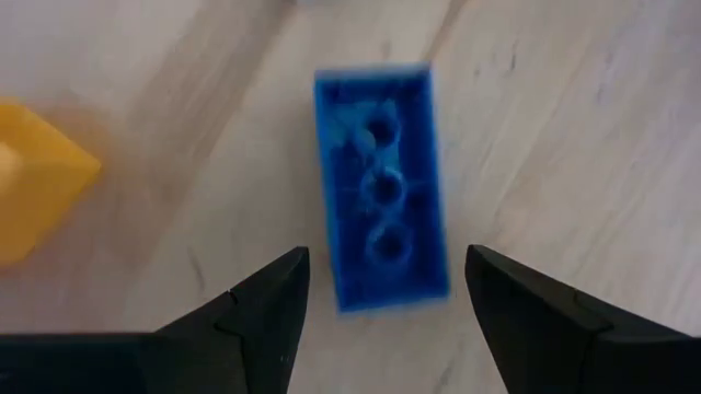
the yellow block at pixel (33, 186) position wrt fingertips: 8.9 cm to the left / 2.8 cm up / 1.4 cm back
